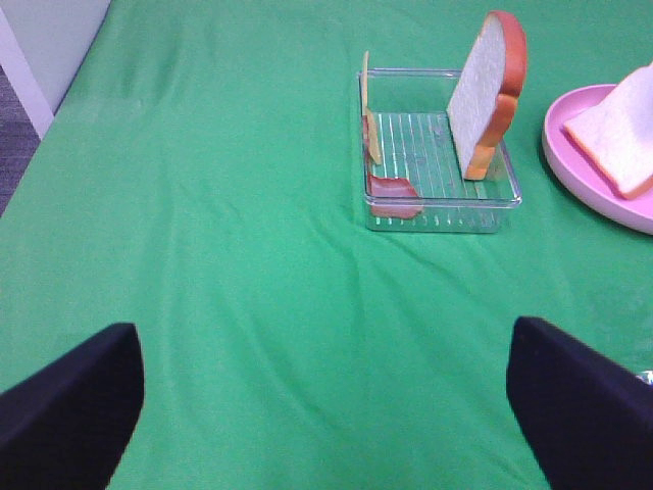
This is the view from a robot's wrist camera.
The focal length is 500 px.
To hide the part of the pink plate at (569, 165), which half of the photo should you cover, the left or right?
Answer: right
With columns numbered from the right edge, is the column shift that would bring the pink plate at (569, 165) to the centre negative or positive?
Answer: positive
